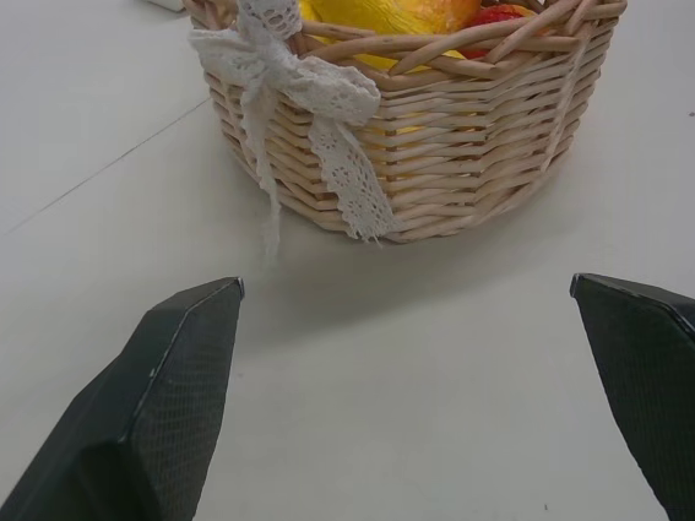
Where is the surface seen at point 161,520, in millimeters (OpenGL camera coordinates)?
(-24, -34, -62)

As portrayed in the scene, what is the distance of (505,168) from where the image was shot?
8.43 inches

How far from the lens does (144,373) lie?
62 mm

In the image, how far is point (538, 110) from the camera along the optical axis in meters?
0.198

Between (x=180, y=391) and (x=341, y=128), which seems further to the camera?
(x=341, y=128)

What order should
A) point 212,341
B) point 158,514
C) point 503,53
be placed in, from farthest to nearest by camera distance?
1. point 503,53
2. point 212,341
3. point 158,514

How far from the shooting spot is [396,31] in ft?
0.759

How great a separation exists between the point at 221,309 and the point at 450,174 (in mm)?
137

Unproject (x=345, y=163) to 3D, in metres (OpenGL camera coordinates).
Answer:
(-0.001, 0.039, -0.195)

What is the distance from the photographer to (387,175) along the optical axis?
0.199 meters

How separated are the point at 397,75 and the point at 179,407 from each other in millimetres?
134

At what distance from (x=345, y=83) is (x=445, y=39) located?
36 mm

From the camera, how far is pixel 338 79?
160 millimetres

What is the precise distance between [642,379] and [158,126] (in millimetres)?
318

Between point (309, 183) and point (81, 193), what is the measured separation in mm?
162

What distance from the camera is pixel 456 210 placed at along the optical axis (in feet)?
0.720

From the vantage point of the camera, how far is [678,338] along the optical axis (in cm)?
6.9

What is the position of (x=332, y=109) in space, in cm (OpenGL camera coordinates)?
(-0.5, 5.3, -16.9)

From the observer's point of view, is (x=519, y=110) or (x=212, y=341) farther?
(x=519, y=110)

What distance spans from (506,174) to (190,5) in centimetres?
15.8

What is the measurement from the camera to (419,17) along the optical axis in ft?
0.832

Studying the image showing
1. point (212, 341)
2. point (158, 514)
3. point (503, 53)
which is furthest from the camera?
point (503, 53)

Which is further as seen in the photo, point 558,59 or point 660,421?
point 558,59
